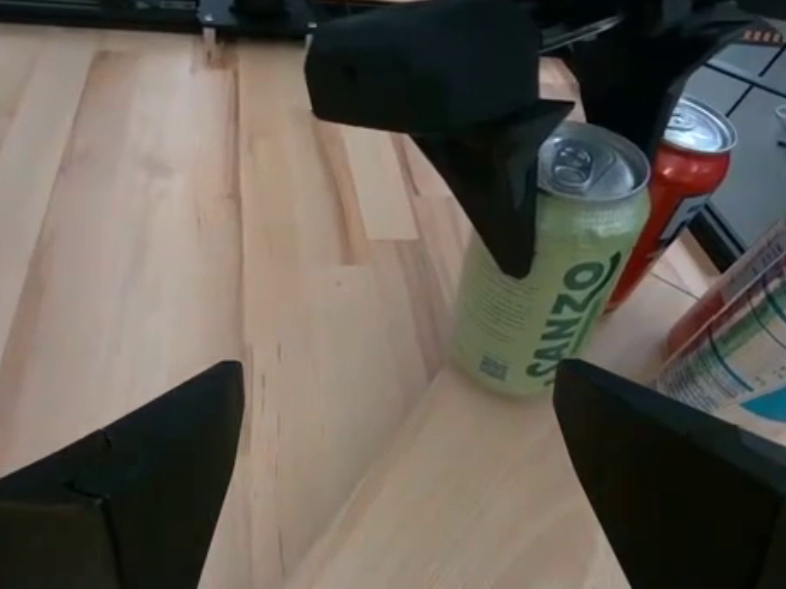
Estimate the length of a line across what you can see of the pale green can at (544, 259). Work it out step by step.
Physical size ≈ 12.6 cm
Edges: (481, 382), (611, 132)
Size in the image = √((611 - 481)² + (382 - 132)²) = 282 px
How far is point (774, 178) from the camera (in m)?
2.153
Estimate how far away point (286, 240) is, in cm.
41.3
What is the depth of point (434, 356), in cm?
36.2
